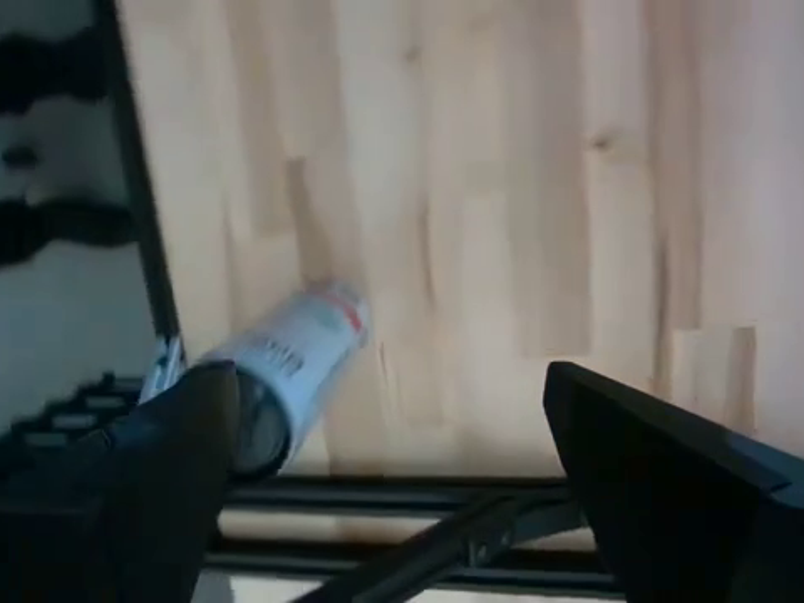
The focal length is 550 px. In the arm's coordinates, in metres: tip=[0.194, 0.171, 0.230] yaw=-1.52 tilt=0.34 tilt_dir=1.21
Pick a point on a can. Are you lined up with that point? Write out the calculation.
Can: pixel (292, 354)
Where the gripper would land: (495, 247)
Gap right in the image ≈ -0.074 m
Gap up in the image ≈ -0.034 m
Image right, in the arm's axes = (cos(yaw), sin(yaw)) = (cos(-1.52), sin(-1.52)) = (0.051, -0.999)
Image up, in the arm's axes = (-sin(yaw), cos(yaw)) = (0.999, 0.051)
Move = gap right * image right + gap up * image up = -0.074 * (0.051, -0.999) + (-0.034) * (0.999, 0.051) = (-0.038, 0.072) m
Goal = tip + move = (0.194, 0.171) + (-0.038, 0.072) = (0.156, 0.243) m
Distance to move = sqrt((-0.038)^2 + 0.072^2) = 0.081 m
Lined up (within 0.02 m)? 0.081 >= 0.02, so no
